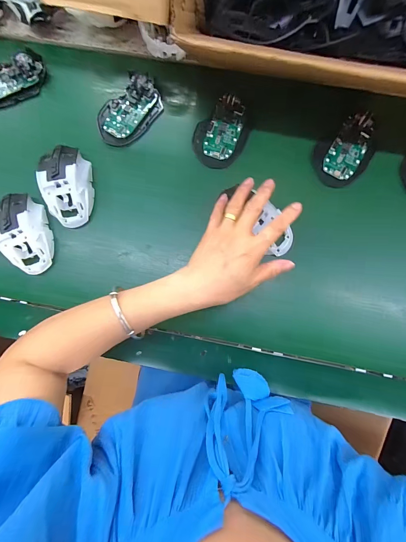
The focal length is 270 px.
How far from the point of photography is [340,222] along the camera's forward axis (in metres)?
0.418

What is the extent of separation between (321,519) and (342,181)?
1.223ft

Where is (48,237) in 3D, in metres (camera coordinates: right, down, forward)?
(-0.215, -0.047, 0.369)

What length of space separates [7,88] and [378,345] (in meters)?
0.661

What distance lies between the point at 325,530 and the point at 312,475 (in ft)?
0.112

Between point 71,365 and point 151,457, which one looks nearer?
point 151,457

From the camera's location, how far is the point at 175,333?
0.367 metres

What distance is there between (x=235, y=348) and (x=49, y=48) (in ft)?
1.766

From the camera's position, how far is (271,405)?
0.952ft

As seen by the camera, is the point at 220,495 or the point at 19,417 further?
the point at 19,417

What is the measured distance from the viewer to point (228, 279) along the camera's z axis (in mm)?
281

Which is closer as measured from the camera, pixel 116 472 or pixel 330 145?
pixel 116 472

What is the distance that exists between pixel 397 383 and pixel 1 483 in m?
0.426

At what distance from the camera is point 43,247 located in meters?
0.365

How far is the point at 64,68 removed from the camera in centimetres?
43.7

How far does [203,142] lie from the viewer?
1.261 feet

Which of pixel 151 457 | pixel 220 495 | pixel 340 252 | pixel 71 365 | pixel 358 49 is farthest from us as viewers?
pixel 340 252

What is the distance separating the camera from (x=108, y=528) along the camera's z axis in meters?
0.166

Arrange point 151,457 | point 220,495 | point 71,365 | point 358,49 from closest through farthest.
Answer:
1. point 220,495
2. point 151,457
3. point 71,365
4. point 358,49

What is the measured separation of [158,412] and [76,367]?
0.354 feet

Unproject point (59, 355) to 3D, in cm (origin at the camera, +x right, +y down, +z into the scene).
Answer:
(-15.3, 9.0, 28.4)

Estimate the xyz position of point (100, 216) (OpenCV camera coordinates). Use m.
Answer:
(-0.148, -0.078, 0.384)

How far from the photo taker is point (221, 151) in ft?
1.254
